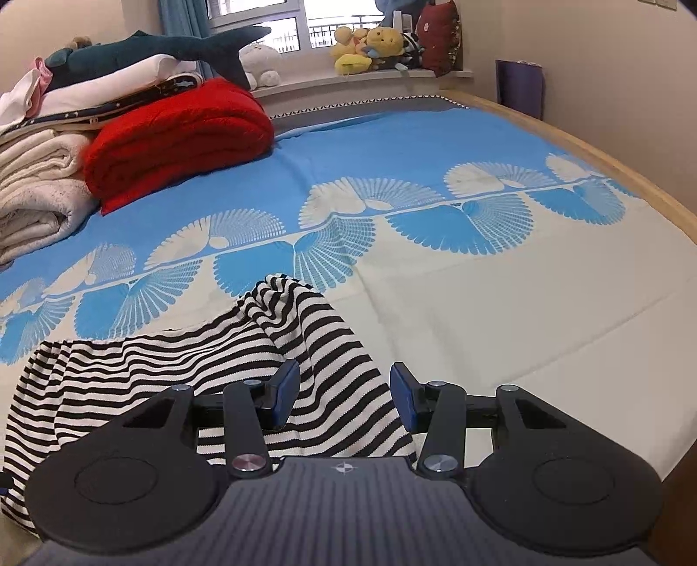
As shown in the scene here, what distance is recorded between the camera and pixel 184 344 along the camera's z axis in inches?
14.22

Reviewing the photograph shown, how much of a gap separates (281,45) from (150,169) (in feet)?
5.055

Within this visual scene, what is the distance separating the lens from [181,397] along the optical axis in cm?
8.0

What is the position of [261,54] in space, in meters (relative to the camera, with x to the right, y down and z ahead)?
(-0.353, -1.023, 1.095)

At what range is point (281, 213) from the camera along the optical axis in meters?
0.600

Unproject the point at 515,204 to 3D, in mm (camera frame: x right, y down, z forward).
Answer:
(318, -163, 531)

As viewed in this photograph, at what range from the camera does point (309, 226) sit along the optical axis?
21.77 inches

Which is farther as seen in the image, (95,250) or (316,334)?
(95,250)

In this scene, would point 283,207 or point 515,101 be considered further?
point 515,101

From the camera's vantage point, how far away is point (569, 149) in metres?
0.713

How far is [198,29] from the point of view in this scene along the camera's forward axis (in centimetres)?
125.4

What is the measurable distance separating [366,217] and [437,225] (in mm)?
121

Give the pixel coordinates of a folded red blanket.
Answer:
[174,139]

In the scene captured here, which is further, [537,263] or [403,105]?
[403,105]

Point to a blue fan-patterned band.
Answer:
(499, 224)

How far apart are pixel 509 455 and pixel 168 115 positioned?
0.937 metres

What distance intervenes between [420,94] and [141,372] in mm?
1500

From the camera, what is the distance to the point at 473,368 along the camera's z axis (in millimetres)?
308

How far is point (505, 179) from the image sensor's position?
610 millimetres
